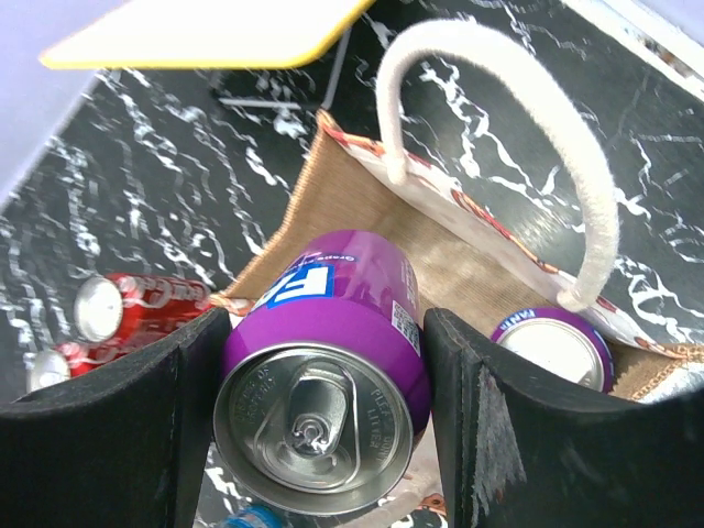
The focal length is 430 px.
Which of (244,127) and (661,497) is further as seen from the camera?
(244,127)

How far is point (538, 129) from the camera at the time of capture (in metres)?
0.342

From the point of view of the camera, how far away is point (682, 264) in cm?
29.5

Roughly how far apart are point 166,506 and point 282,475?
0.121ft

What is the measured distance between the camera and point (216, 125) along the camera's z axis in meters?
0.481

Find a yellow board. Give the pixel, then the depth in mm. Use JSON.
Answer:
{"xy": [209, 28], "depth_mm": 338}

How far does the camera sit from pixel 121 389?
0.077 metres

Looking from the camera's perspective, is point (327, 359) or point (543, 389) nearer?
point (543, 389)

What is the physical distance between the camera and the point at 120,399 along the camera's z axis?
2.87 inches

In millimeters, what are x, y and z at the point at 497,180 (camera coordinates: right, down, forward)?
(118, -71, 351)

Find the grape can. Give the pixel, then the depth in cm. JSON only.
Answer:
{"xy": [329, 314], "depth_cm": 11.8}

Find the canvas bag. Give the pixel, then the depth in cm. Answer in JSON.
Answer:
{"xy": [329, 198], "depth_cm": 27.3}

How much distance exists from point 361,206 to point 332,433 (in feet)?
0.723

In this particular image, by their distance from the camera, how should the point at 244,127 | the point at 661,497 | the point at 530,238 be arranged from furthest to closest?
the point at 244,127
the point at 530,238
the point at 661,497

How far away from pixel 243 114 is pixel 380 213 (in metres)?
0.220

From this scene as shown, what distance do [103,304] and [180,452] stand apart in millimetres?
316

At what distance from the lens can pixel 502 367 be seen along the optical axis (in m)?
0.091

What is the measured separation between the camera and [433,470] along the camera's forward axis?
0.243 metres

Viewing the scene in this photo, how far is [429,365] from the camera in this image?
13.5 cm

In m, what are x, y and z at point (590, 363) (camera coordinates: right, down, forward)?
(0.119, 0.048, 0.215)
